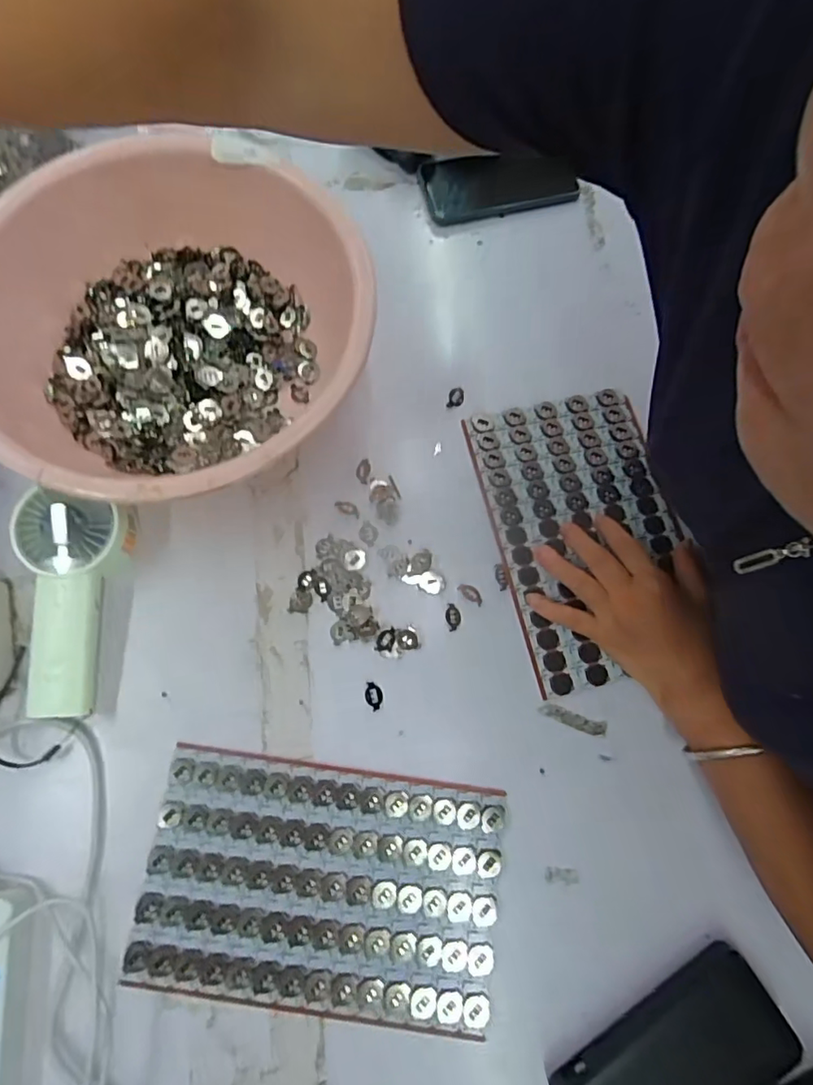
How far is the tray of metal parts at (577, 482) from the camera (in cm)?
48.3
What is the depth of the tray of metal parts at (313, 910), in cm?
40.3
